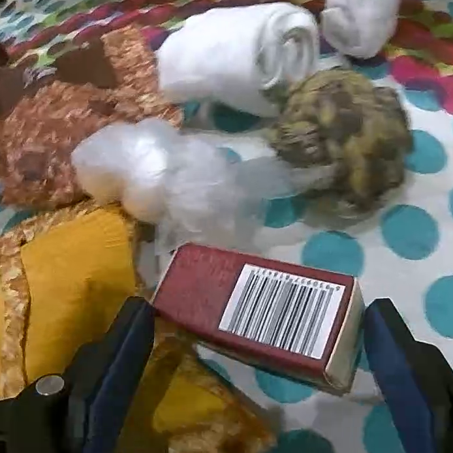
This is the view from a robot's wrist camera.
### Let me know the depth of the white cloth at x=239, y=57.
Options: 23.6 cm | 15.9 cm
15.9 cm

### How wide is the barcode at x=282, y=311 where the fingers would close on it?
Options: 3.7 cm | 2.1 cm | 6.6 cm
2.1 cm

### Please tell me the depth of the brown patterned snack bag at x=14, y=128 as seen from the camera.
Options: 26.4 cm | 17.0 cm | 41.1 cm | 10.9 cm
17.0 cm

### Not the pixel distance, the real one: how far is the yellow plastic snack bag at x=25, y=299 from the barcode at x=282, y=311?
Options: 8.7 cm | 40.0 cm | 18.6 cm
8.7 cm

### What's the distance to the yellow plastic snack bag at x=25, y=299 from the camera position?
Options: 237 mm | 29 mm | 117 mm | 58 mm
117 mm

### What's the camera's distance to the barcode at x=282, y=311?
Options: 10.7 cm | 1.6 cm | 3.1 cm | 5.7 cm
10.7 cm

